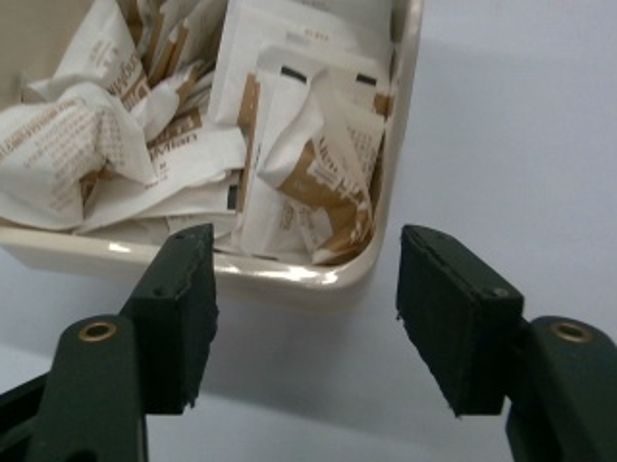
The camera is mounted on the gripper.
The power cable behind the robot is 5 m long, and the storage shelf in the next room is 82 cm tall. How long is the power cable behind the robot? The power cable is 5 m long.
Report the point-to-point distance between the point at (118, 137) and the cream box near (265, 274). about 7.1 centimetres
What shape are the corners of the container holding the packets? The container's corners are rounded.
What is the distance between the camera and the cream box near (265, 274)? about 10.1 centimetres
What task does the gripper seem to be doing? Reaching towards a container of packets
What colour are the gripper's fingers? Black
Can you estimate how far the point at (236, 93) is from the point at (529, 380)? about 11.0 centimetres
